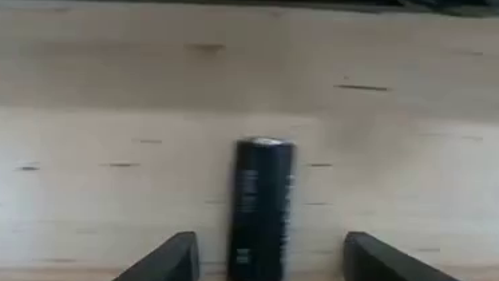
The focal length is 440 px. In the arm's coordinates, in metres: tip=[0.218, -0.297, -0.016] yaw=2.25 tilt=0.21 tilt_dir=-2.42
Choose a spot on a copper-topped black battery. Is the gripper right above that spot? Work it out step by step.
Copper-topped black battery: pixel (262, 154)
Going straight down, the gripper lands at: (275, 251)
Gap right in the picture ≈ -0.004 m
Gap up in the picture ≈ 0.025 m
Picture right, in the arm's axes = (cos(yaw), sin(yaw)) = (cos(2.25), sin(2.25)) = (-0.628, 0.778)
Picture up, in the arm's axes = (-sin(yaw), cos(yaw)) = (-0.778, -0.628)
Move = gap right · picture right + gap up · picture up = -0.004 · (-0.628, 0.778) + 0.025 · (-0.778, -0.628) = (-0.017, -0.019) m
New position = tip + move = (0.218, -0.297) + (-0.017, -0.019) = (0.201, -0.316) m
Length of the move = √((-0.017)² + (-0.019)²) = 0.025 m
Lined up (within 0.02 m)? 0.025 ≥ 0.02, so no
